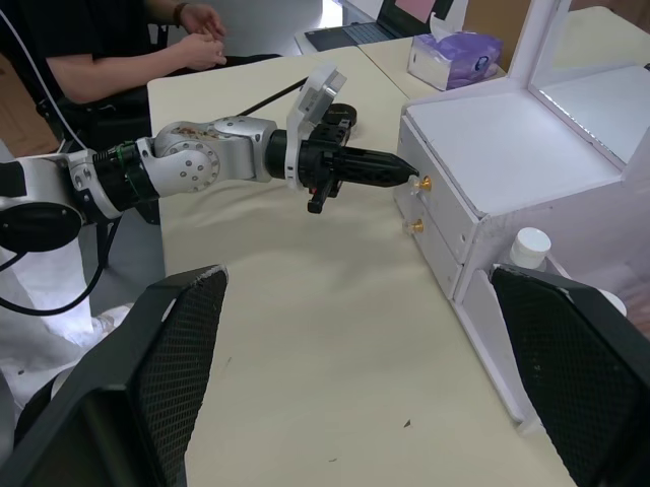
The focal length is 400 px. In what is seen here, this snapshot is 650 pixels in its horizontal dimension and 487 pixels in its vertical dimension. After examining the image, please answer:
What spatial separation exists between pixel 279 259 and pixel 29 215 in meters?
0.211

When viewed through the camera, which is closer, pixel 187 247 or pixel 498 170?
pixel 498 170

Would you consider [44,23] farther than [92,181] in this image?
Yes

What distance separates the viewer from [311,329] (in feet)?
1.154

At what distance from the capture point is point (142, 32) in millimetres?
1006

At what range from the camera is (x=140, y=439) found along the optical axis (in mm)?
61

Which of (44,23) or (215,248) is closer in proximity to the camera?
(215,248)

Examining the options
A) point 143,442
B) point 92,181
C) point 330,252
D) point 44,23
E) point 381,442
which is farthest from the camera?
point 44,23

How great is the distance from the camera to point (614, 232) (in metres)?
0.349

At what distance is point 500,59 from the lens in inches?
26.93

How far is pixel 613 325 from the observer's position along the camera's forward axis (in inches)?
2.65

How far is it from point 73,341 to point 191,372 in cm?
102.8

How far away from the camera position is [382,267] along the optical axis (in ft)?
1.297

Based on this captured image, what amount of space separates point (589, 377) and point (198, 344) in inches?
2.83

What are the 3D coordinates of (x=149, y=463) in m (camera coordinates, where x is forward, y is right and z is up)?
(0.064, -0.028, -0.036)

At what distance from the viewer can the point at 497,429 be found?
29.4 cm

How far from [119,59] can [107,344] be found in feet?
3.321

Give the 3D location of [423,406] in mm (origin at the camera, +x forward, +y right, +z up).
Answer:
(307, 74, -128)

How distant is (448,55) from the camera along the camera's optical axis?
0.610 meters

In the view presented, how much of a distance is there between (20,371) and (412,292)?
82.5cm

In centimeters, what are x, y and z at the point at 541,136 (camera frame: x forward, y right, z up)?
(33.3, 17.9, 8.6)

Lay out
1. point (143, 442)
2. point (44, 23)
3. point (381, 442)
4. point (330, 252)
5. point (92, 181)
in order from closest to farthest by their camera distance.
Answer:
point (143, 442) < point (381, 442) < point (92, 181) < point (330, 252) < point (44, 23)

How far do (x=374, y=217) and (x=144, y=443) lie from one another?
1.283ft
